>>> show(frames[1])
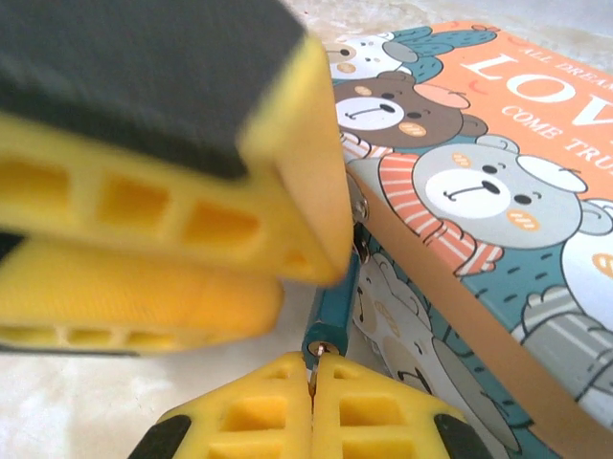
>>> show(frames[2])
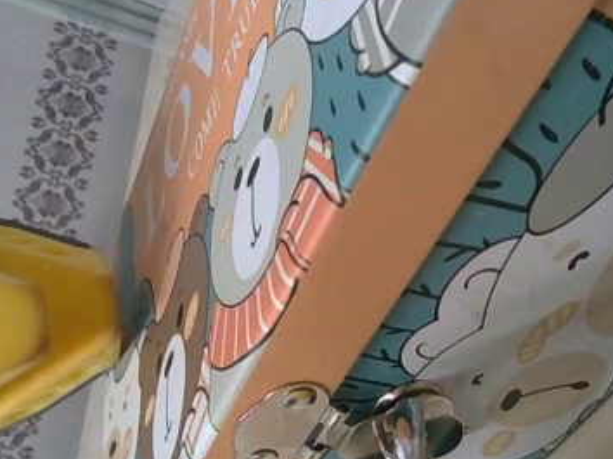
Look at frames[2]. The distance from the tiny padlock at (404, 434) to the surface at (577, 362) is 1.4 in.
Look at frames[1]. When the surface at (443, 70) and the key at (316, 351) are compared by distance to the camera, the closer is the key at (316, 351).
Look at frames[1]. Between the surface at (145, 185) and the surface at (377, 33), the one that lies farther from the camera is the surface at (377, 33).
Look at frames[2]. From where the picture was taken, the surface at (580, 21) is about 2.6 in away.
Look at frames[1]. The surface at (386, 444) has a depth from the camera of 2.3 in.
